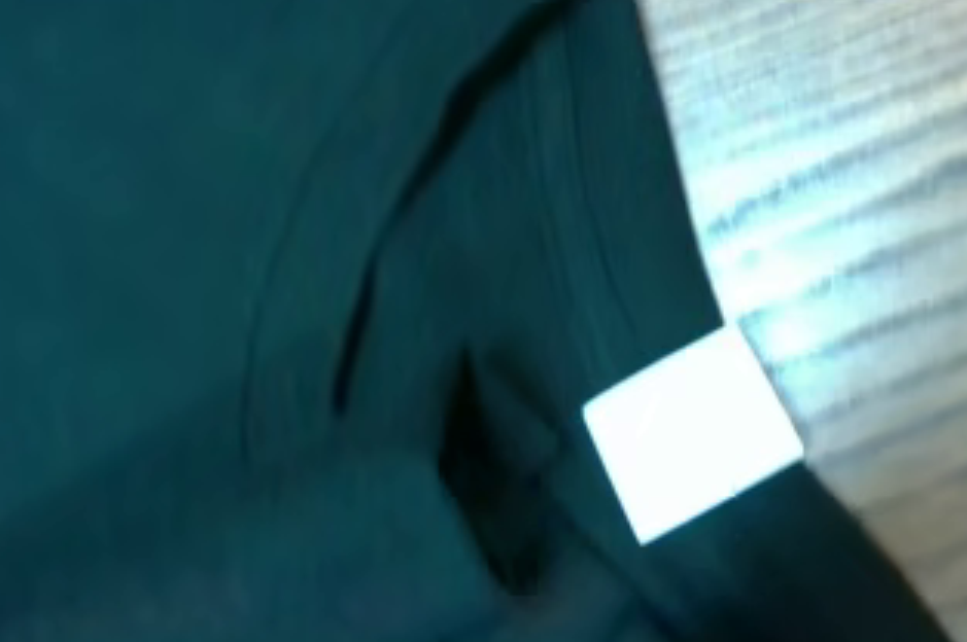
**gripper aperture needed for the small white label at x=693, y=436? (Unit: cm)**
3.4 cm

